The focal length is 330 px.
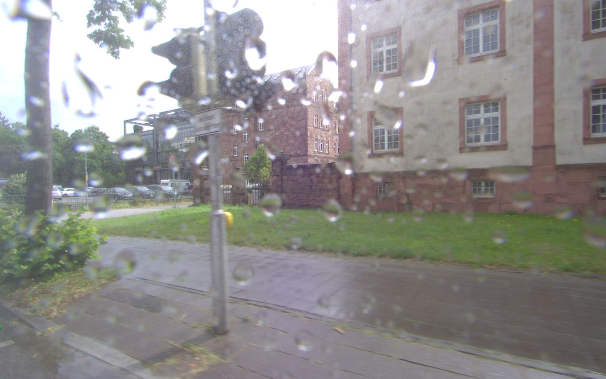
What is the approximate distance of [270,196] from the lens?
59.3 ft

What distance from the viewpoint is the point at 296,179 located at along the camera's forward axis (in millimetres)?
16972

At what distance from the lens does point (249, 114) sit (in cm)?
365

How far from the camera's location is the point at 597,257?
5.24 meters

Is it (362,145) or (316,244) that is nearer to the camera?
(316,244)

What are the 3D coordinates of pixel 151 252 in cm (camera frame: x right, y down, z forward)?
(-320, 127, 699)

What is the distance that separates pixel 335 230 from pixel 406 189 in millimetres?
6939

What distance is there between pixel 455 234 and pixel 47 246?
7.71 metres

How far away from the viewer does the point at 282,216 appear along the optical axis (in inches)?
467

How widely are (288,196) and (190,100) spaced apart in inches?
558

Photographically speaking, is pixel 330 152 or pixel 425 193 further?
pixel 330 152

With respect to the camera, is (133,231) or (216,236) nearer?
(216,236)

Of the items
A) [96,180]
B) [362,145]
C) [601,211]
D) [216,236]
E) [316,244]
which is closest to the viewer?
[316,244]

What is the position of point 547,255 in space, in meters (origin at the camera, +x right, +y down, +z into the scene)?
(3.93, 1.02, 5.46)

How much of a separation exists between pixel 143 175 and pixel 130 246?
76517mm

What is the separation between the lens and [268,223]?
9936mm

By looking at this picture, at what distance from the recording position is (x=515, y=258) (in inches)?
207

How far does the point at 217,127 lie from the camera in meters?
3.26

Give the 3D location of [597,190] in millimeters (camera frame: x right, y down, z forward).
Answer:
(9679, 21, 11181)

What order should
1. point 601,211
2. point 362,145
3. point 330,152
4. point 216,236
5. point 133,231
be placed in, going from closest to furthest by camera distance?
1. point 216,236
2. point 133,231
3. point 601,211
4. point 362,145
5. point 330,152

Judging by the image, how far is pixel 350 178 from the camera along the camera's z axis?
51.3 ft

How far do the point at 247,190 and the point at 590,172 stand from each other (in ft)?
49.5

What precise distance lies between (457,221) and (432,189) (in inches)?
162
